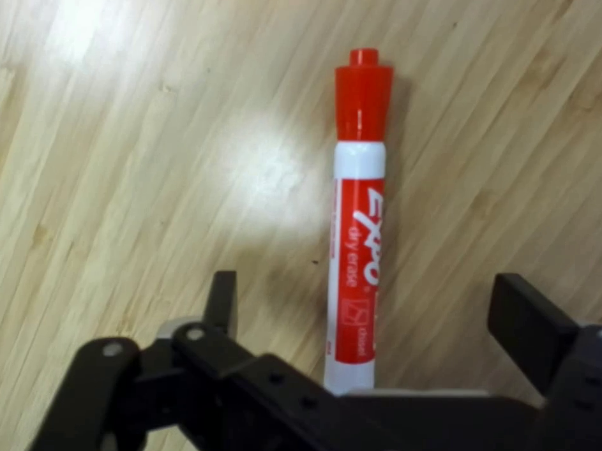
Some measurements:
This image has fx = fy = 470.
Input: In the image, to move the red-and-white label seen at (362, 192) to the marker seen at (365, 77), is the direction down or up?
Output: up
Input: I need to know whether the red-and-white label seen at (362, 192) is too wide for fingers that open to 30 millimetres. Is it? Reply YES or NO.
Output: NO.
